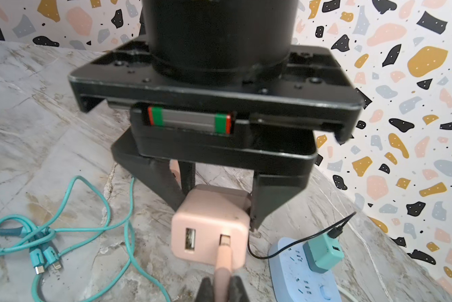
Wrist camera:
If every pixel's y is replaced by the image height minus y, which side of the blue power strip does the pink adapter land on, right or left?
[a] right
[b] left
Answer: [b]
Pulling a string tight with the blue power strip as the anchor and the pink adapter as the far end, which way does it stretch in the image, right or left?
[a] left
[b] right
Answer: [a]
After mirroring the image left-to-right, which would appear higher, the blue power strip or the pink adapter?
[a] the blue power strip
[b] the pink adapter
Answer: [b]
